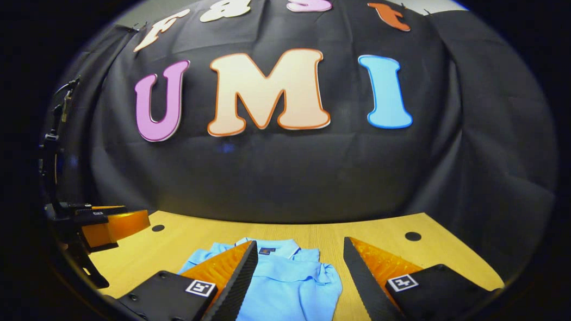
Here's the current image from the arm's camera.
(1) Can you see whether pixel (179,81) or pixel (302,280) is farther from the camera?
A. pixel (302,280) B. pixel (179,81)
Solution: B
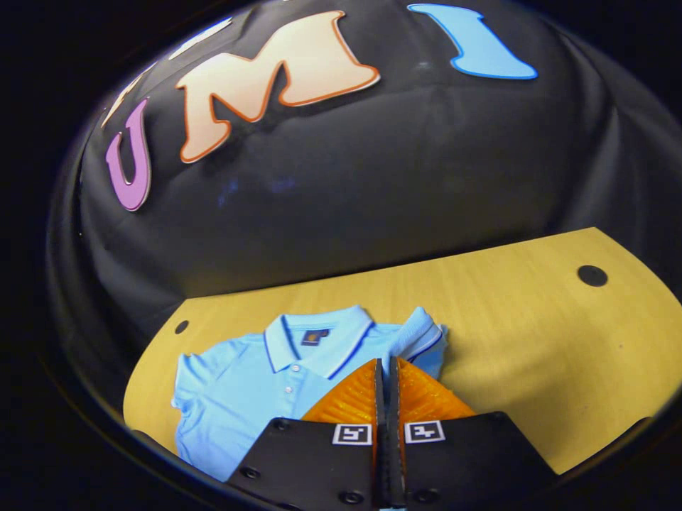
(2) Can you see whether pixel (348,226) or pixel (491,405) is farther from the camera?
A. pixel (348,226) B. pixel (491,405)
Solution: A
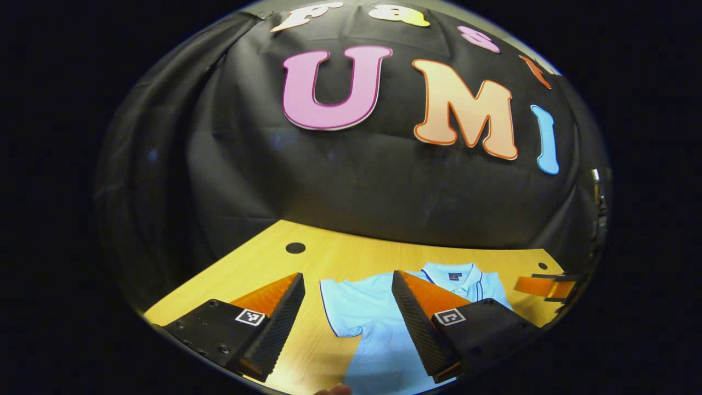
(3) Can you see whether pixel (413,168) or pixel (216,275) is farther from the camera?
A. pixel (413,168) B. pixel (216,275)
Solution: A
